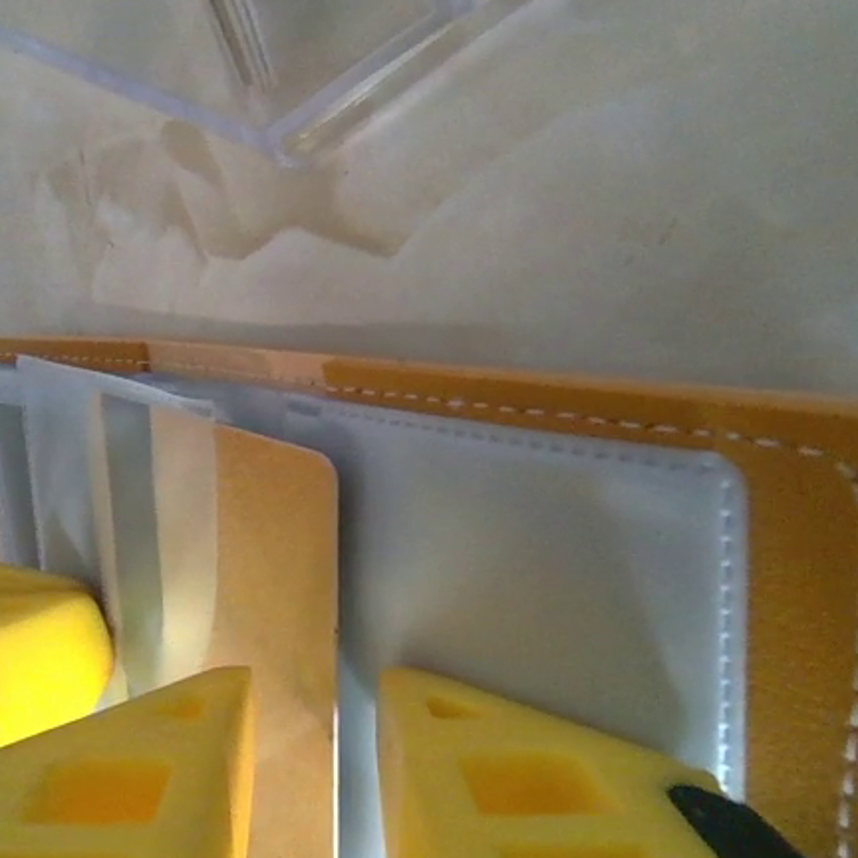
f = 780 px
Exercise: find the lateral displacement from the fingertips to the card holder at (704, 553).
3.4 centimeters right, approximately.
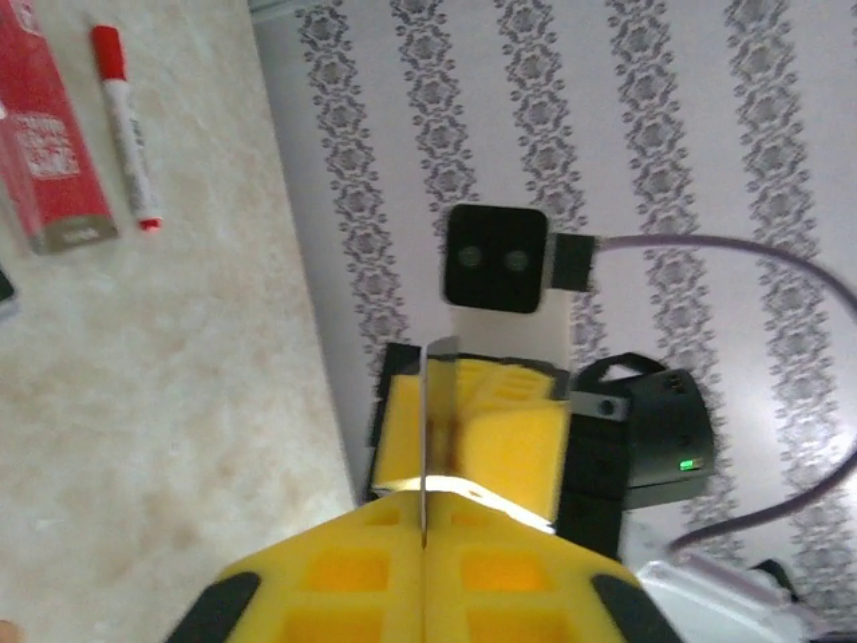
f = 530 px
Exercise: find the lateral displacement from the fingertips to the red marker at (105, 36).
22.5 centimeters left, approximately.
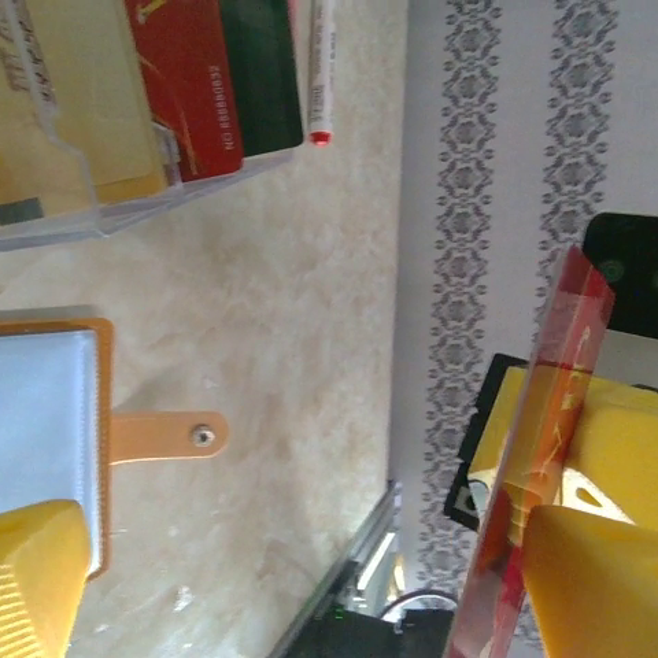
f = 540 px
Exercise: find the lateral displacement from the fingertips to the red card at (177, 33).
4.1 centimeters left, approximately.
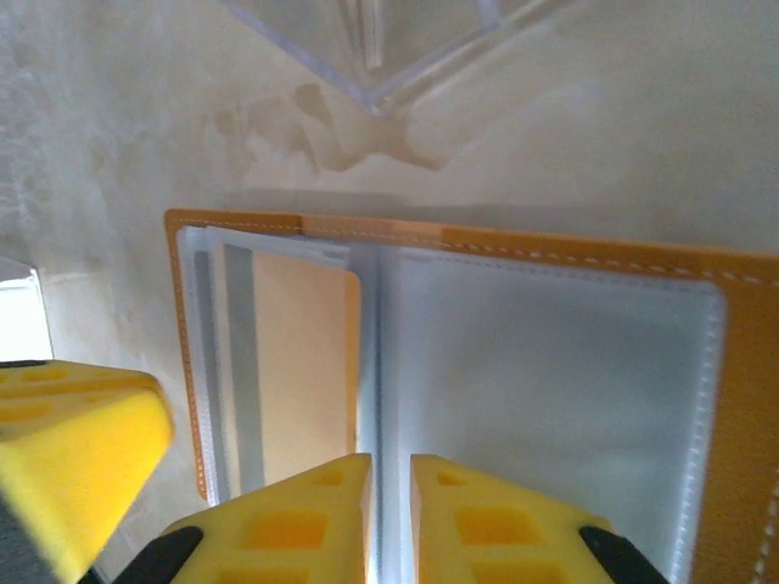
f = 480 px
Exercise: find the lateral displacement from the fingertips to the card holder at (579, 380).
3.2 centimeters right, approximately.
